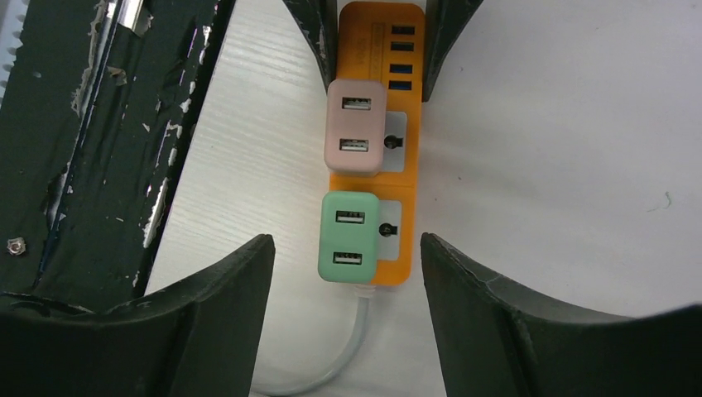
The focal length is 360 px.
**Question:** if the fingers only open to 4 centimetres, is the green plug at 347,265 narrow enough for them? Answer in JSON.
**Answer:** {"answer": true}

**Question:** For the green plug at 347,265 to reach the location of the orange socket strip at 381,26, what distances along the camera's left/right, up/down and forward/back are needed? (in centimetres) Positive means right and up and forward. Answer in JSON.
**Answer:** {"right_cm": 1.9, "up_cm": 12.5, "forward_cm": 4.2}

